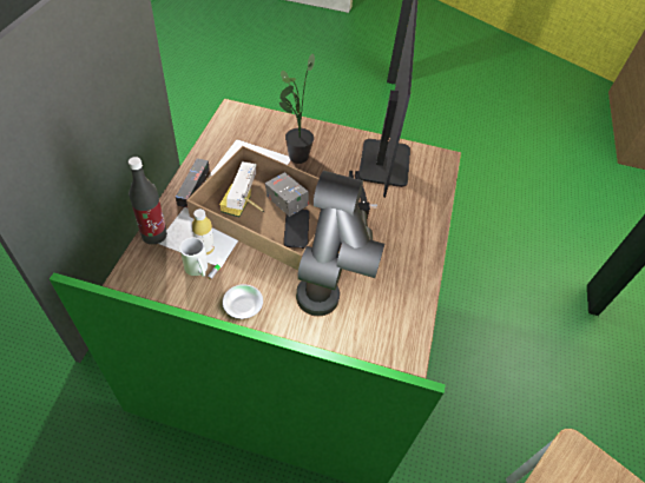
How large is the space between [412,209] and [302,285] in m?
0.494

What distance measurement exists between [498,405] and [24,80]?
1.863 m

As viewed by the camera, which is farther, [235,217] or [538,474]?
[235,217]

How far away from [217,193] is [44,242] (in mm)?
538

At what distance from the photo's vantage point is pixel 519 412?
1.984 m

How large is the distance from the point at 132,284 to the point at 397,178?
92.1cm

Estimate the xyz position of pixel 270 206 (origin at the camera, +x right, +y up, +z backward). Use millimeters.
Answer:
(-167, 112, -1698)

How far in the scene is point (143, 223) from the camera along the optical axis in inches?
58.90

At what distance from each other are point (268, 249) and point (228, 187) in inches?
12.18

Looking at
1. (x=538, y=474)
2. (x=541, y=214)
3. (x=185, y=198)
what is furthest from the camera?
(x=541, y=214)

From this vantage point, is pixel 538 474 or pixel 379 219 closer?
pixel 538 474

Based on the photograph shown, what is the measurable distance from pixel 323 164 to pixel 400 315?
63.3 cm

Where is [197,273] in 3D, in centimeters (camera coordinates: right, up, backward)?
(-35.8, -9.2, -150.8)

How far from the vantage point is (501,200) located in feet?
8.774

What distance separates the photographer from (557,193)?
8.977 ft

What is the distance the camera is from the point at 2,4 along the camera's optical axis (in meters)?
2.078

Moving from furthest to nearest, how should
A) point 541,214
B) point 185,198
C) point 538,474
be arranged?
point 541,214, point 185,198, point 538,474

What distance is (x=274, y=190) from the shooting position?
1656 mm

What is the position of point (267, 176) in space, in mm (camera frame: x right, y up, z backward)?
(-188, 221, -1784)

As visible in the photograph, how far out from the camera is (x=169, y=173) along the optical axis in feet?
7.600

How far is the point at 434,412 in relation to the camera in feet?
6.422

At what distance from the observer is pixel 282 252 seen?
1.529 meters
